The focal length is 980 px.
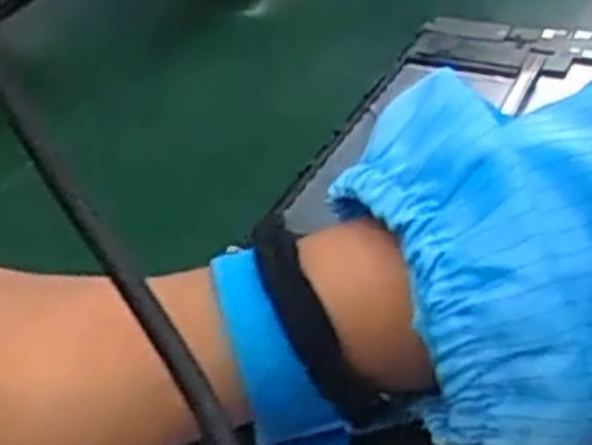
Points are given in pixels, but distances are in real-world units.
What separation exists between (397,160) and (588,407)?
72 millimetres

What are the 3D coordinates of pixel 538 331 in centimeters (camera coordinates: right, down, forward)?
(5.2, 2.3, 20.6)

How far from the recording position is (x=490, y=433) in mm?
219

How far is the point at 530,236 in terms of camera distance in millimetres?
210

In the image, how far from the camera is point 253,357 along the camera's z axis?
220 mm

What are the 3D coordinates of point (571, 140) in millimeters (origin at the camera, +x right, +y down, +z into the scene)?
(64, -19, 222)

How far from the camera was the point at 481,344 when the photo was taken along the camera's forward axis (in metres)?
0.21

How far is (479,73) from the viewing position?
418 millimetres

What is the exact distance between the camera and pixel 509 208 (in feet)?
0.70

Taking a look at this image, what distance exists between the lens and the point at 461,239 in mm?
214

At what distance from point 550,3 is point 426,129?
1.151 feet

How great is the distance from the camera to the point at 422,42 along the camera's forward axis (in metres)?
0.43

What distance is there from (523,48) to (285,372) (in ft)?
0.84

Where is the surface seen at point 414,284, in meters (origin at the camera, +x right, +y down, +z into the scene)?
(0.026, 0.014, 0.215)

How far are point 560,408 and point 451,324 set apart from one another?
31 mm

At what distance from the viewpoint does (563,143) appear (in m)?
0.22
